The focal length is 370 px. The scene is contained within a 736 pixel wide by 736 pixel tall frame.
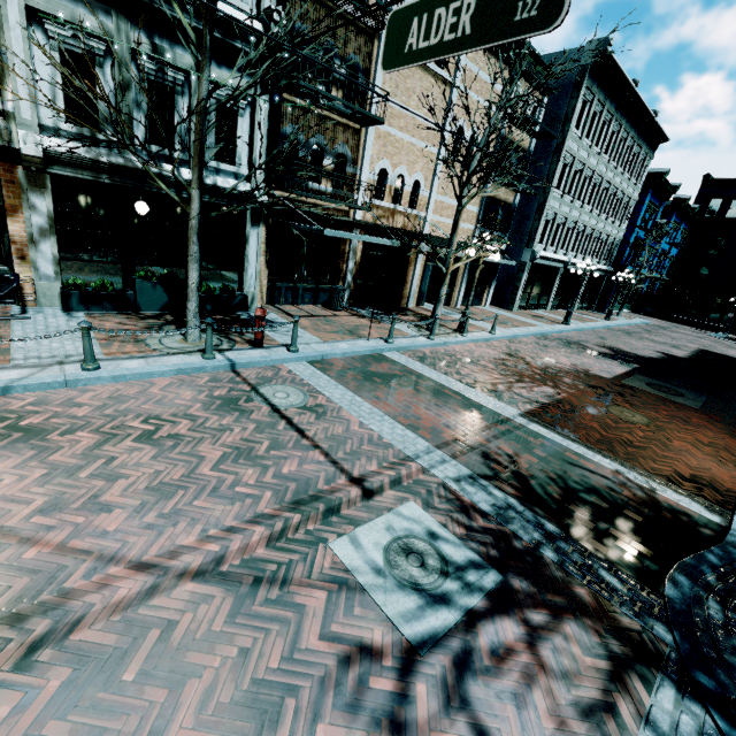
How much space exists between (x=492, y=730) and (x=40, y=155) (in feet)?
38.1

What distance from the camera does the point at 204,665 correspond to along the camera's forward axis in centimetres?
271

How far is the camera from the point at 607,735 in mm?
2729

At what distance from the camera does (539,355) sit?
13.6 m

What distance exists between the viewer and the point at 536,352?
14.0m

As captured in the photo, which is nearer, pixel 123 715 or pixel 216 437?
pixel 123 715

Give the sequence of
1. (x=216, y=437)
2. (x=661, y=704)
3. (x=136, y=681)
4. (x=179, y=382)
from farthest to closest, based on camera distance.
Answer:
(x=179, y=382), (x=216, y=437), (x=661, y=704), (x=136, y=681)

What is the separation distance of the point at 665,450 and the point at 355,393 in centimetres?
654

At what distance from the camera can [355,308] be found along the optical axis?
1522 centimetres

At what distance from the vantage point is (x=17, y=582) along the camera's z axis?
303cm

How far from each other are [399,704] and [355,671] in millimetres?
377

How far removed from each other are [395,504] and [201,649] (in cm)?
252

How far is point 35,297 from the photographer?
8320mm

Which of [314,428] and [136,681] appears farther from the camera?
[314,428]

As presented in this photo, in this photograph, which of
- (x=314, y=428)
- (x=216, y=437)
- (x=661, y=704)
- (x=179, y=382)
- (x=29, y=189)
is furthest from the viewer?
(x=29, y=189)

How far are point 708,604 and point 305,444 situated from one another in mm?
5117

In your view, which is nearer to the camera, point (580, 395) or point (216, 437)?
point (216, 437)

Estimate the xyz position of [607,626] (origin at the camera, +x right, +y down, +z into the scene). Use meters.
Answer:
(2.33, 2.51, 3.58)

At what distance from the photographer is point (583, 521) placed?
4996mm

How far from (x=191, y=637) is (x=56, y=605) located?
1.11 metres

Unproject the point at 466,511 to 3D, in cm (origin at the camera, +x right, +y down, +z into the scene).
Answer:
(128, 187, 480)

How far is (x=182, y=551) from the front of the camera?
3549 millimetres

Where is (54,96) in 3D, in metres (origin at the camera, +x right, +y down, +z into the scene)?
(-6.71, -5.82, 7.88)
